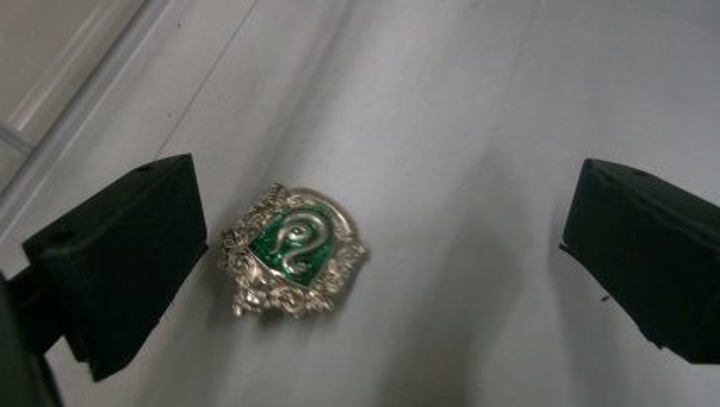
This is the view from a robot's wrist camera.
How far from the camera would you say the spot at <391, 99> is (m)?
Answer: Somewhere near 0.118 meters.
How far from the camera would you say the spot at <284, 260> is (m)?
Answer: Somewhere near 0.096 meters.
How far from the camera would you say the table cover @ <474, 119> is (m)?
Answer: Somewhere near 0.118 meters.
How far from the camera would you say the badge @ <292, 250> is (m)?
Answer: Somewhere near 0.097 meters.
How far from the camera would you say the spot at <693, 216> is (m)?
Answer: Somewhere near 0.065 meters.
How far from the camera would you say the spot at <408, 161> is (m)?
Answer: Somewhere near 0.112 meters.
